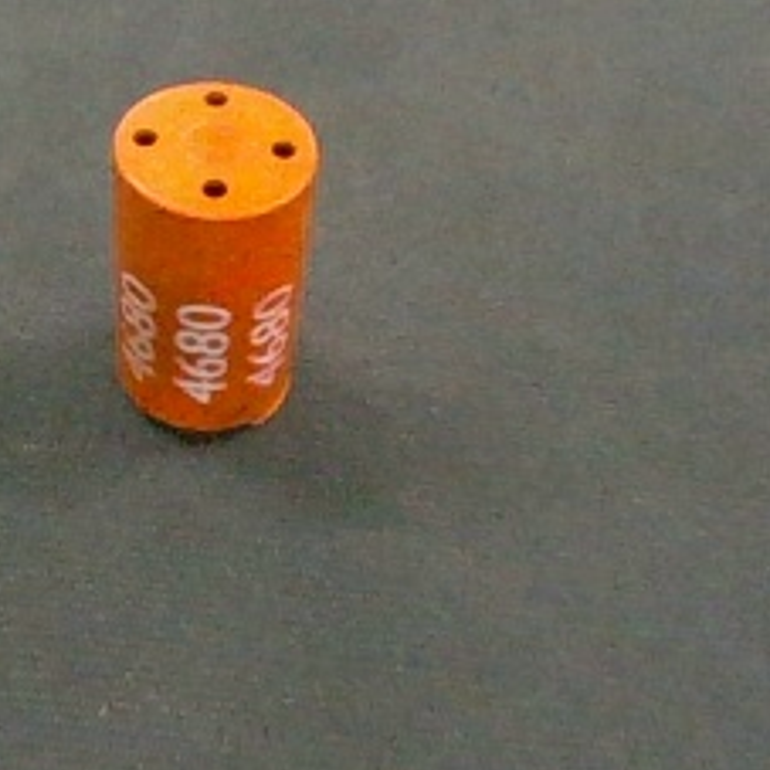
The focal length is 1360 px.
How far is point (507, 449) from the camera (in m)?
0.35
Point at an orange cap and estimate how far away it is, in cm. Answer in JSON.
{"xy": [215, 161], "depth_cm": 29.7}
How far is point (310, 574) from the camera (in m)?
0.32
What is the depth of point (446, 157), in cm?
43.1
